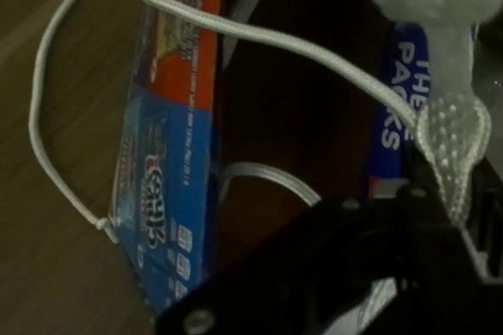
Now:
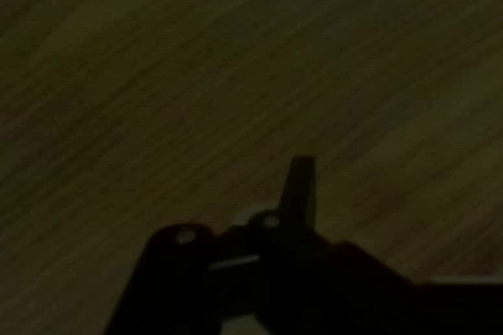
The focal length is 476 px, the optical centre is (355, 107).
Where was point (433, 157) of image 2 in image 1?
out of view
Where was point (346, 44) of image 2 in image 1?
out of view
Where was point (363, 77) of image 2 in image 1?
out of view
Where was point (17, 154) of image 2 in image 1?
out of view
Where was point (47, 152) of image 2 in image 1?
out of view
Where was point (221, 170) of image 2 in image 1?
out of view
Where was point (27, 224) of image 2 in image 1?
out of view
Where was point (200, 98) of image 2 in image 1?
out of view
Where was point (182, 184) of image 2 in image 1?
out of view
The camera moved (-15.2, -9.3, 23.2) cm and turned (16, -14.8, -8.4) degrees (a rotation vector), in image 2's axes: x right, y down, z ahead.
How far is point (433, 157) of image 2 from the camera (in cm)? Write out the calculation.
Match in image 1: out of view, so can't triangulate
Estimated depth ≈ 20.3 cm
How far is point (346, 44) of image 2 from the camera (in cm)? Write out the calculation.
Match in image 1: out of view, so can't triangulate
Estimated depth ≈ 19.4 cm
